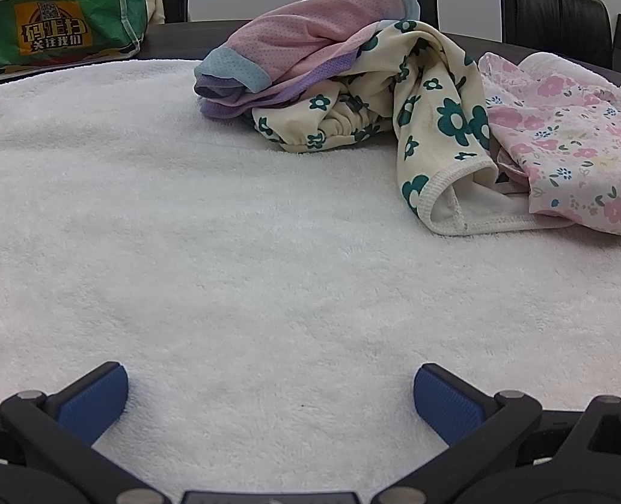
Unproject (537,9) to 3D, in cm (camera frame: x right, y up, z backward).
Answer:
(80.0, 83.6, -124.6)

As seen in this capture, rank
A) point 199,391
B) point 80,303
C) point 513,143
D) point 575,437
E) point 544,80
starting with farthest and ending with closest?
1. point 544,80
2. point 513,143
3. point 80,303
4. point 199,391
5. point 575,437

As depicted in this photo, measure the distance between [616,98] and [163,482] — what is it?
53.6cm

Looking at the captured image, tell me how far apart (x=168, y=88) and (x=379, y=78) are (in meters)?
0.232

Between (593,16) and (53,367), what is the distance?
6.107 feet

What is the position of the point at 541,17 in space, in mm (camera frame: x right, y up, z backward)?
(812, 810, -1254)

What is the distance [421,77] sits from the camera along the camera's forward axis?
11.14 inches

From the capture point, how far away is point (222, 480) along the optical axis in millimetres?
122

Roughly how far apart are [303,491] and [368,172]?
20.9cm

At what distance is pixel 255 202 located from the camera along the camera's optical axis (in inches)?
9.79

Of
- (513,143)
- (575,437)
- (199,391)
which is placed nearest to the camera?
(575,437)

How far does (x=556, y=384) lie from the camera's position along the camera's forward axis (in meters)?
0.156

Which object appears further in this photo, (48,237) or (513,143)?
(513,143)

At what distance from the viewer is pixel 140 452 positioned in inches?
4.96

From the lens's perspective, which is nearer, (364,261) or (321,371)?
(321,371)

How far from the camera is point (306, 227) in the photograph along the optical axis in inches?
9.08

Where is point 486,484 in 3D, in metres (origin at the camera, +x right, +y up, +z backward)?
(0.028, -0.036, -0.059)

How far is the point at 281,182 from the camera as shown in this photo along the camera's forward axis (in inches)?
10.50

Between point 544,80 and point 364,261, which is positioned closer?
point 364,261

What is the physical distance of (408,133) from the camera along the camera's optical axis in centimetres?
26.3

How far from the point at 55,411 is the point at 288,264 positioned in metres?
0.134

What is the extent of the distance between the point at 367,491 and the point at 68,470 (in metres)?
0.093

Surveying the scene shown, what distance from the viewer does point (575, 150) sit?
24.5 cm
